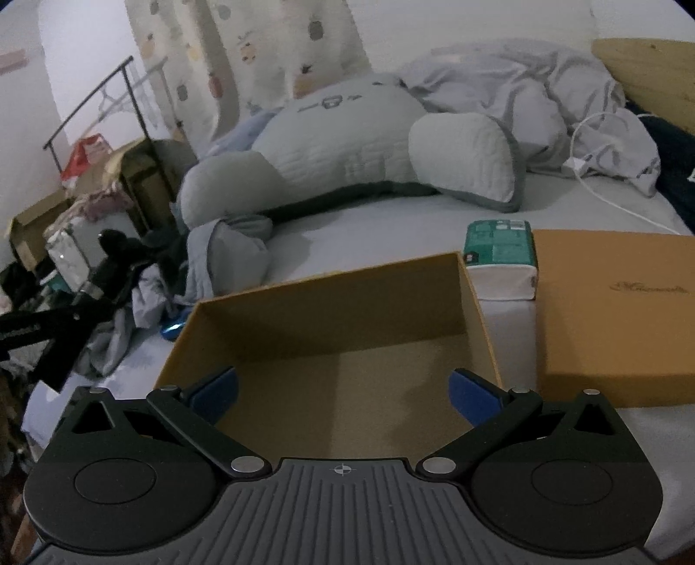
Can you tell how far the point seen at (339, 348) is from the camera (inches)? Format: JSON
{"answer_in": 15.0}
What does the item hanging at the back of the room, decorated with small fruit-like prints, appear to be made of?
It appears to be made of fabric.
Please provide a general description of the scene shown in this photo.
The photo shows a bed with pale sheets in a bedroom, with a large grey plush cushion and rumpled grey bedding towards the back. An open brown box lies in front of the gripper, and a flat brown box and a green and white package rest to its right. Assorted clothes and boxes are piled on the left, and a patterned curtain hangs behind the bed.
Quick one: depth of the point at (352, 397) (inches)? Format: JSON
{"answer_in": 13.2}
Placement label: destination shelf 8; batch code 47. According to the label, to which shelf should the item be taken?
The item should be taken to shelf 8.
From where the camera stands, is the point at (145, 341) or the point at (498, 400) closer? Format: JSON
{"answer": "point at (498, 400)"}
